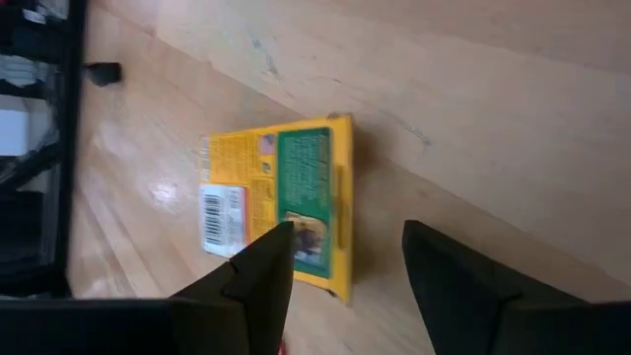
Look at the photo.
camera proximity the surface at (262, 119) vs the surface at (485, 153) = surface at (485, 153)
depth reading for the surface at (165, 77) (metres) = 0.249
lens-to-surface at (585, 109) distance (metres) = 0.083
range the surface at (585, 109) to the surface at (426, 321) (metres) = 0.071
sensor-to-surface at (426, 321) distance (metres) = 0.088
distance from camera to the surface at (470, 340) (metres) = 0.067
